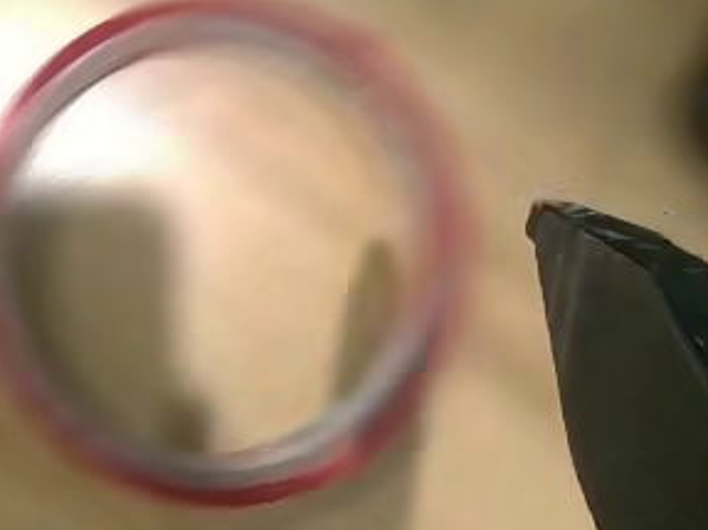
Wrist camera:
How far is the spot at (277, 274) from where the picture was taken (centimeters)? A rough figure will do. The spot at (277, 274) appears at a camera distance of 18 cm.
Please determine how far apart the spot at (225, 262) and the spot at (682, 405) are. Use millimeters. The spot at (225, 262) and the spot at (682, 405) sit about 95 mm from each other.
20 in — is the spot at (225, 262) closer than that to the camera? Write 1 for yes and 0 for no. 1
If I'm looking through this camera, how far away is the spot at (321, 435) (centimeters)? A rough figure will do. The spot at (321, 435) appears at a camera distance of 18 cm.
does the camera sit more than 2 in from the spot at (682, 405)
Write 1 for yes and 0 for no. 1
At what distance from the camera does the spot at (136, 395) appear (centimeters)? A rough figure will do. The estimated depth of the spot at (136, 395) from the camera is 17 cm.
